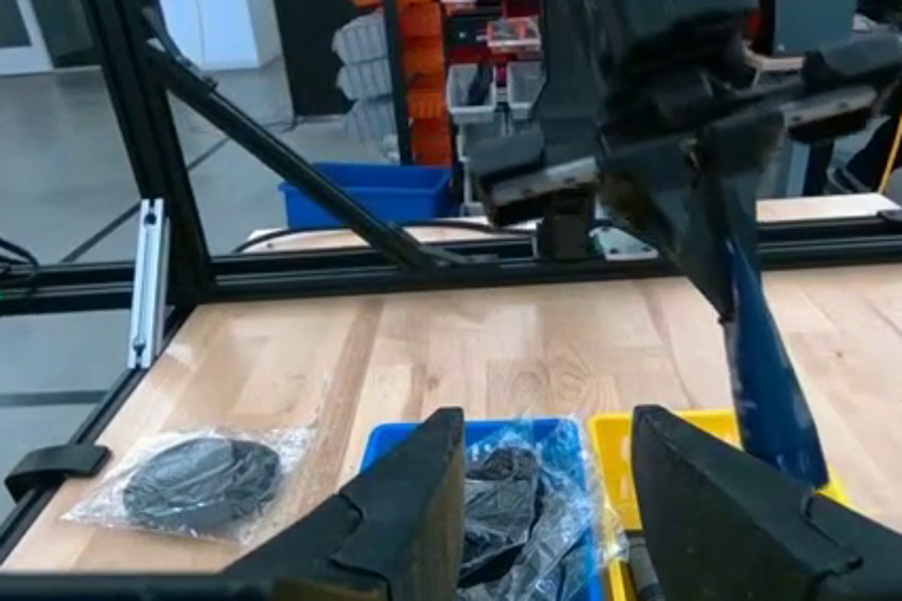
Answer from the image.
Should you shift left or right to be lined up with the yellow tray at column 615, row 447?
right
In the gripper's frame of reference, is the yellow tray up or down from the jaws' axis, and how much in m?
down: 0.145
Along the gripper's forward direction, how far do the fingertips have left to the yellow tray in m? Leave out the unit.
0.230
